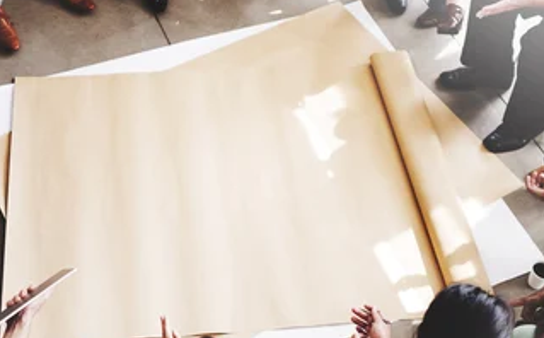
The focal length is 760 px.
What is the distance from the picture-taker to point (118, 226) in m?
2.72

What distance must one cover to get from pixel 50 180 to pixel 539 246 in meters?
1.85

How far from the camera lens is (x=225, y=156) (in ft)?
9.76

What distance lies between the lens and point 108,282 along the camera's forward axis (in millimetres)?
2571

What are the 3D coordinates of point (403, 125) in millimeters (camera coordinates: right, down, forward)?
(521, -171, 3065)

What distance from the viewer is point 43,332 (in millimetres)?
2449

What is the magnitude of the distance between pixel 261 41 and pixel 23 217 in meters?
1.36

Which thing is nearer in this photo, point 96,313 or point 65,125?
point 96,313

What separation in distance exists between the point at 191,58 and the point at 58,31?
2.08 ft

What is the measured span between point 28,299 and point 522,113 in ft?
6.77

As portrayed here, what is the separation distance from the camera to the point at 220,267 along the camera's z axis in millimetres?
2640

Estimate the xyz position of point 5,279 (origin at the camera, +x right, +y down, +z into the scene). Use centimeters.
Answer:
(-92, 38, 256)

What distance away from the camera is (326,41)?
3.45m

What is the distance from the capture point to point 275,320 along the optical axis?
254 centimetres

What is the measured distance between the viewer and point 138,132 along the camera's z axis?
3024 millimetres

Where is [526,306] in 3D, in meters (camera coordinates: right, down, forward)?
(0.81, 0.44, 2.45)

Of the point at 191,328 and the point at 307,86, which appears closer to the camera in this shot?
the point at 191,328

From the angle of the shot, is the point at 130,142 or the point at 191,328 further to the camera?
the point at 130,142

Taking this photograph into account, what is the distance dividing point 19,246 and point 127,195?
0.43 metres

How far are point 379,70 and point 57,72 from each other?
1387 millimetres

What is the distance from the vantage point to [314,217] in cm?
281
